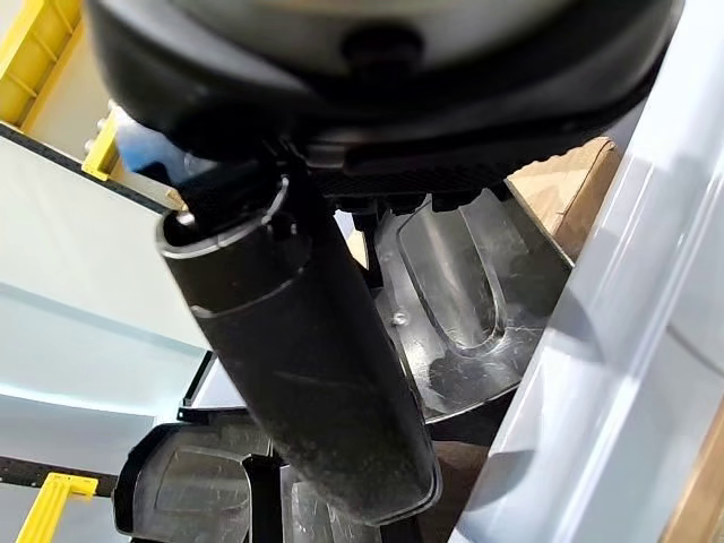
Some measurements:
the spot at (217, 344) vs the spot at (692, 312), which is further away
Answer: the spot at (692, 312)
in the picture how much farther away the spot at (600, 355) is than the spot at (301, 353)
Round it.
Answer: 7 centimetres
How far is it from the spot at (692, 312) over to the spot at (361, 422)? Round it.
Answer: 17 centimetres
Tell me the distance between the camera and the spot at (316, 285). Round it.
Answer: 6 centimetres
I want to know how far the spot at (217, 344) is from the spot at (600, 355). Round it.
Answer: 14 centimetres
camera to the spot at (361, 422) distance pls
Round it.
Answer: 7 centimetres
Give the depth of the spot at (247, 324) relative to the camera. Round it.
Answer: 6 centimetres
